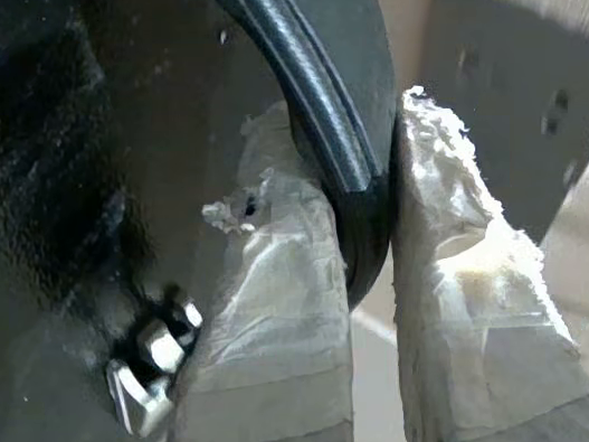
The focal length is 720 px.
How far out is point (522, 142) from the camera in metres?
0.341

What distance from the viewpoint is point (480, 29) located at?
0.990 feet

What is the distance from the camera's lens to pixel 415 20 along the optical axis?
1.041 ft

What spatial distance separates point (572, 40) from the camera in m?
0.282

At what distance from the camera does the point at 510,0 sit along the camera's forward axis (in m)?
0.283

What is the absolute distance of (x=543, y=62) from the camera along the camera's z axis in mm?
297

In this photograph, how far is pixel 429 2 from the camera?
1.003 ft
